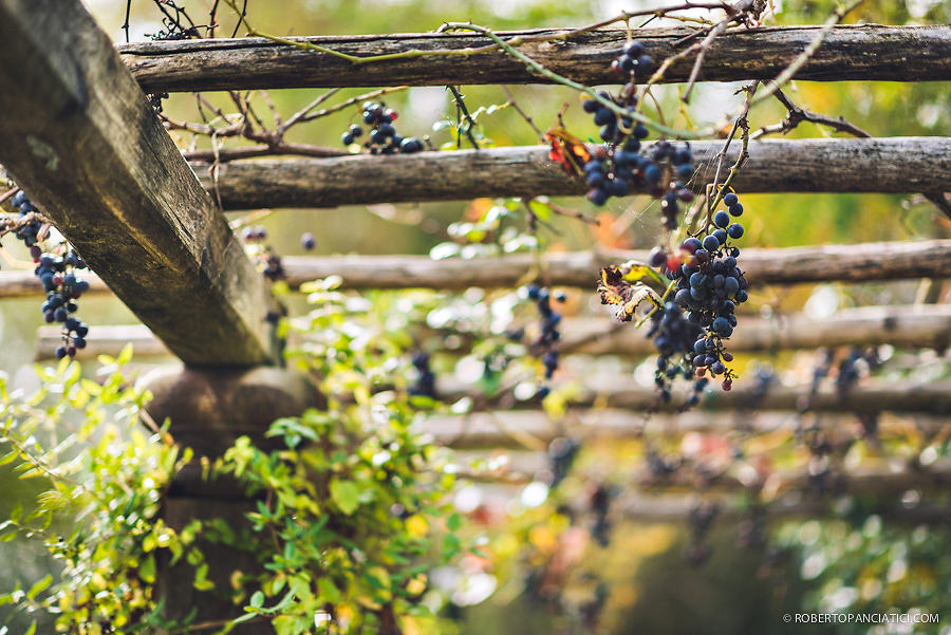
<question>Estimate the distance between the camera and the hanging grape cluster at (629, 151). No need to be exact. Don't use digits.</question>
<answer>Twenty-seven inches</answer>
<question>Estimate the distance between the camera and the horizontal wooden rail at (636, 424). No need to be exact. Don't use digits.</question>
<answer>Seventy-four inches</answer>
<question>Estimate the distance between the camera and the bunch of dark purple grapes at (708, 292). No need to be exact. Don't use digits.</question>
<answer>Twenty-nine inches</answer>
